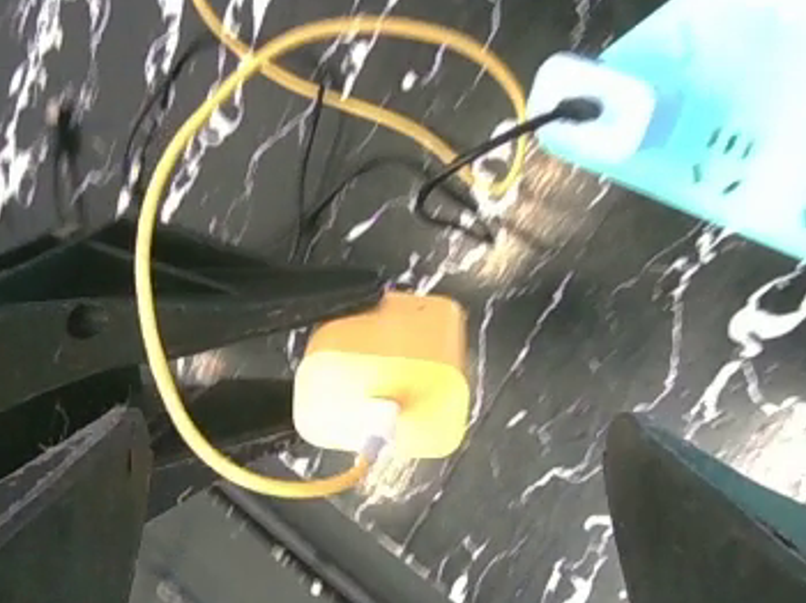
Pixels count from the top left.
> The triangular power strip seen at column 758, row 95: left or right of the hand? Answer in a sentence.
The side of the gripper that the triangular power strip seen at column 758, row 95 is on is the right.
> Does the yellow plug seen at column 381, row 360 lie closer than 0.03 meters to the tips of the claw? Yes or no?
No
> how far forward must the claw go to be level with the triangular power strip seen at column 758, row 95
[metres] Answer in a sentence.
Measured along the approach axis, the fingertips are short of the triangular power strip seen at column 758, row 95 by 0.180 meters.
